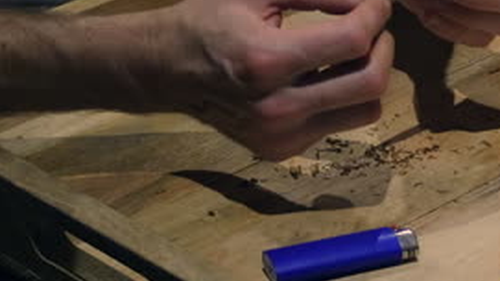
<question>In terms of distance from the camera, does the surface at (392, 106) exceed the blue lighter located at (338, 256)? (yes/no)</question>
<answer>yes</answer>
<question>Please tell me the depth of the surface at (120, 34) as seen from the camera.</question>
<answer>99.1 centimetres</answer>
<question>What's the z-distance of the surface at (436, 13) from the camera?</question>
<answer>108.0 centimetres</answer>
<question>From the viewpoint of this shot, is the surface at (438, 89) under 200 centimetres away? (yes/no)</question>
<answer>yes</answer>
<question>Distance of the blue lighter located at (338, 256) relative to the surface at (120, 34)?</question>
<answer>15.4 centimetres</answer>
